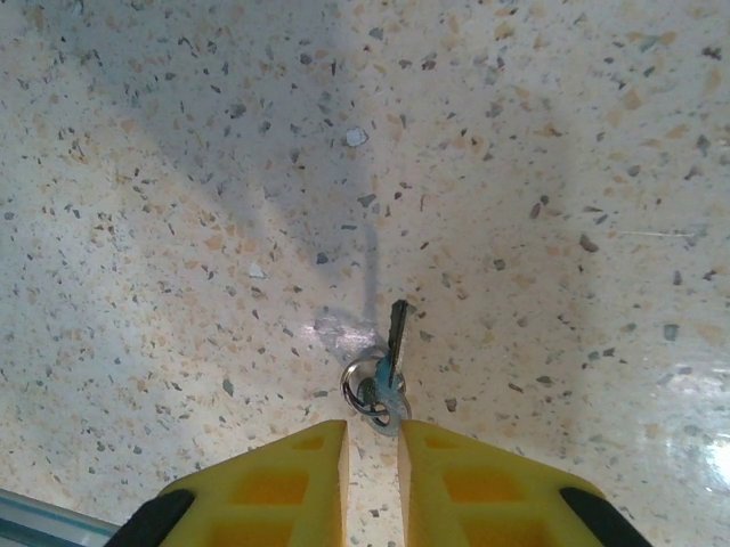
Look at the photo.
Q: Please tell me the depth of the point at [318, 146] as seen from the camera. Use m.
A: 0.099 meters
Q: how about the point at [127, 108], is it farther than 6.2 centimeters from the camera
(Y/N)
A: Y
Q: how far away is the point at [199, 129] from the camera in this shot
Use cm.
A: 10.8 centimeters
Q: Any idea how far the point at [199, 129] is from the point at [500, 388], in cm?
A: 9.3 centimeters
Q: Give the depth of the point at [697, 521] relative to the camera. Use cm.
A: 9.0 centimeters
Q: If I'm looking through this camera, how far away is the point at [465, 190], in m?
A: 0.091 meters
